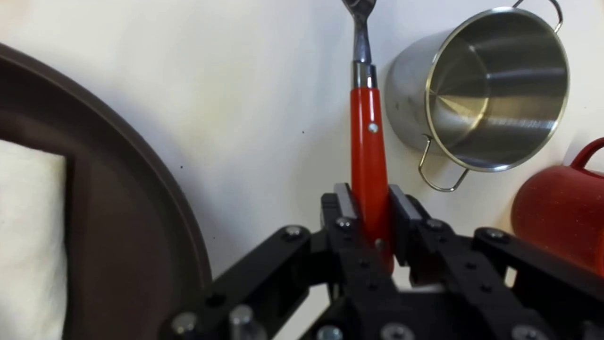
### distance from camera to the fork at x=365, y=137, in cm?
16.4

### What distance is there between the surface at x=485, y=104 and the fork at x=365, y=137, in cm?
15.8

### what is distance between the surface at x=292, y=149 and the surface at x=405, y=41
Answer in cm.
11.6

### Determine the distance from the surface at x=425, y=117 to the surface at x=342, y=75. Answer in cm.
7.9

